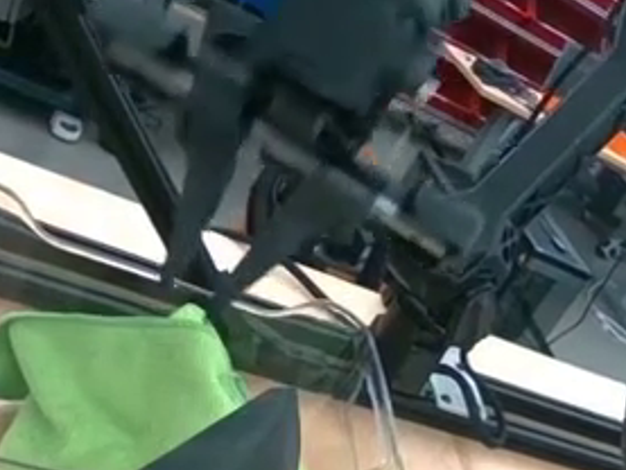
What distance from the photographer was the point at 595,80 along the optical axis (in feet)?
1.583

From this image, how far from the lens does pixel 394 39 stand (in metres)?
0.284

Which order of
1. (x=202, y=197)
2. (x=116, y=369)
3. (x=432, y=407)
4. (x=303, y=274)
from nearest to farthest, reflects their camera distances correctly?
(x=202, y=197) < (x=116, y=369) < (x=432, y=407) < (x=303, y=274)

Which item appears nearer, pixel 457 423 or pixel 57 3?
pixel 57 3

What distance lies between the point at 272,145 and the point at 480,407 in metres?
0.365

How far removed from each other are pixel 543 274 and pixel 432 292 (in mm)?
1843

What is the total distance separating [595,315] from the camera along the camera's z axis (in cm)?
325.3

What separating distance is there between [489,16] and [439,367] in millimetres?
3367

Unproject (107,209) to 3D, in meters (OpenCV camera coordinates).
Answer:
(-0.165, -0.020, 0.626)

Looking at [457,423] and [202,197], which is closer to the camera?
[202,197]

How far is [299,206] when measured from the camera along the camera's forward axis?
1.034ft

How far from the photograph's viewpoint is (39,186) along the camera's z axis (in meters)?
0.621

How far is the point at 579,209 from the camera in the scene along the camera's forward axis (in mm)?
3577

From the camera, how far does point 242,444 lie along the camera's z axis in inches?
3.21

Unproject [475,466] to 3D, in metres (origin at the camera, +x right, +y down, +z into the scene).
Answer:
(0.128, 0.182, 0.555)

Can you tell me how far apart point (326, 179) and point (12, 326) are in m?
0.195

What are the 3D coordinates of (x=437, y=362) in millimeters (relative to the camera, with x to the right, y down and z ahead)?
(98, 100, 564)

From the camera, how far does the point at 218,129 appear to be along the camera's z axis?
305 mm

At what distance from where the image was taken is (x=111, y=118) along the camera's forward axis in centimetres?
44.2

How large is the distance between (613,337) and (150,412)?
3117 mm

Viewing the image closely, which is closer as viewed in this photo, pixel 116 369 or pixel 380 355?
pixel 116 369

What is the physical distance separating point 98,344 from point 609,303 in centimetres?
343.0

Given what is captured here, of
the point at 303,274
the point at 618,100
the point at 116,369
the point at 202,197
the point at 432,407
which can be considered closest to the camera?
the point at 202,197
